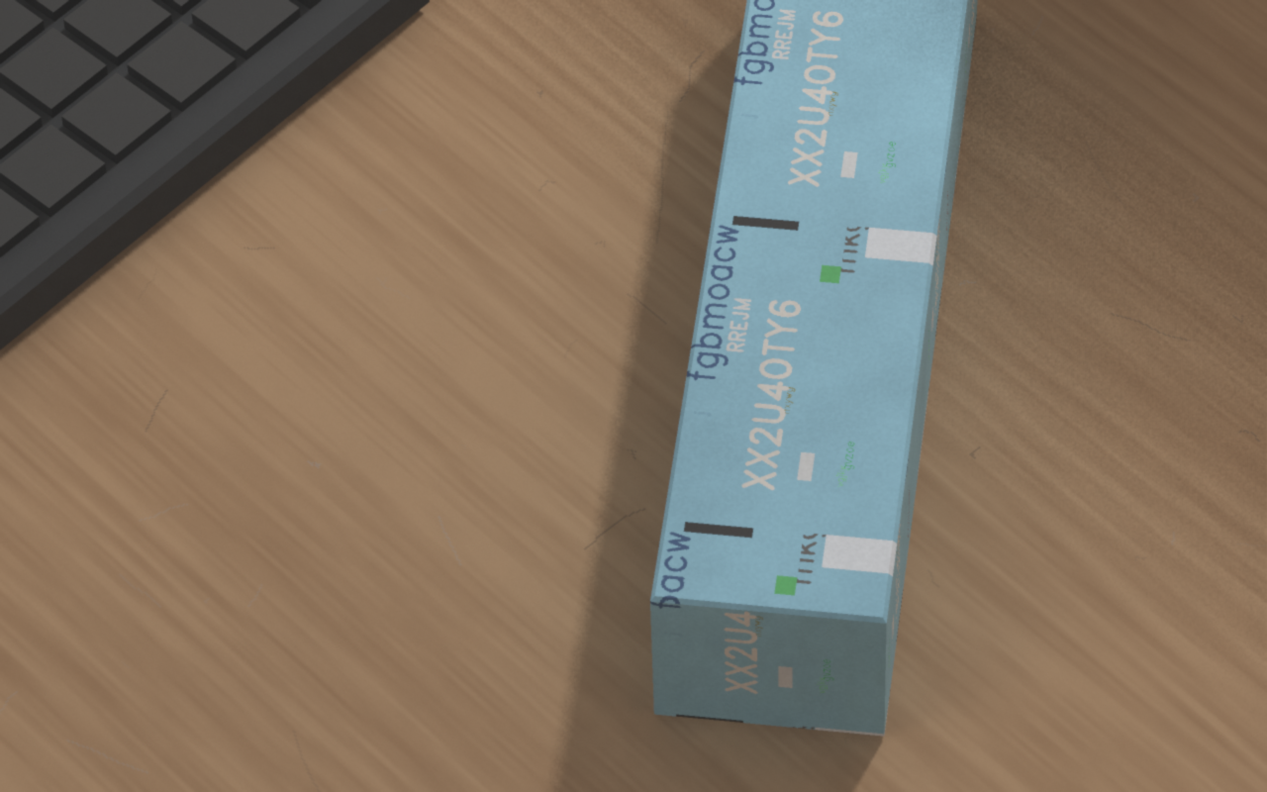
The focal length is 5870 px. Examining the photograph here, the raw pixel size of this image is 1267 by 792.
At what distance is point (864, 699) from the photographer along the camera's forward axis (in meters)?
1.123

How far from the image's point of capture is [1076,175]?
1219 mm

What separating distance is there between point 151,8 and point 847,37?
0.150 metres

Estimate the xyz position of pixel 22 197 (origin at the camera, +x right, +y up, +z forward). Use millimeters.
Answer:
(-125, 41, 1204)

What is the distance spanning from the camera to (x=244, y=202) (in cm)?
122.0

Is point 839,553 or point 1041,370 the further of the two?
point 1041,370

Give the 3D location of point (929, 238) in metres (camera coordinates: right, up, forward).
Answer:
(0.059, 0.031, 1.160)

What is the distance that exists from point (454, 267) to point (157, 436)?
0.239ft

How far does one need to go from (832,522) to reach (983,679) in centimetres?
4.9

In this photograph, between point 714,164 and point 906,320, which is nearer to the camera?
point 906,320

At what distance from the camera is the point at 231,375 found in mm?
1191

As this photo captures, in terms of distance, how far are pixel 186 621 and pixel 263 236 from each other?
0.325 ft

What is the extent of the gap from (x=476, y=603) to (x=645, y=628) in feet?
0.111

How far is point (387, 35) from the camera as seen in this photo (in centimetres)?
124.5

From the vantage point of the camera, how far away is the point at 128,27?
1228mm

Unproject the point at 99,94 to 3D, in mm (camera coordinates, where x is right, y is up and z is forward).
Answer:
(-111, 62, 1217)

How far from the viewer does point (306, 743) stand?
3.722 ft

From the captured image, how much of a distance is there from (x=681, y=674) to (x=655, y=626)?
0.016 m

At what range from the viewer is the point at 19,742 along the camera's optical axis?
3.728 ft

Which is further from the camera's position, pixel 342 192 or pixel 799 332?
pixel 342 192

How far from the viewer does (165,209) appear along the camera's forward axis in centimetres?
121.4
